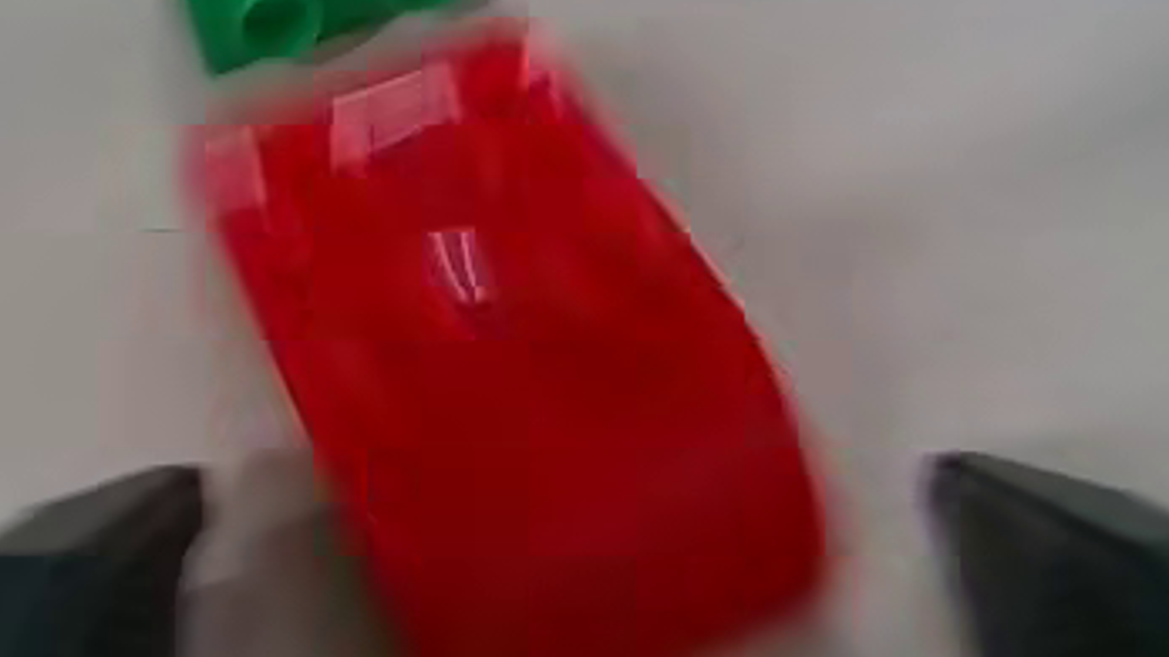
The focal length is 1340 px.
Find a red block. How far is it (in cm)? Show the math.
Position in the image: (513, 416)
Edges: (316, 461), (718, 280)
Span in pixels = √((718 − 316)² + (461 − 280)²) = 441 px
Real span ≈ 3.1 cm
Distance from the camera = focal length × real span / span in pixels = 1340 × 3.1 / 441 = 9.4 cm
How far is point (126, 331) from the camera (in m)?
0.12
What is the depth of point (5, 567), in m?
0.08
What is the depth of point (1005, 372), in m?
0.11
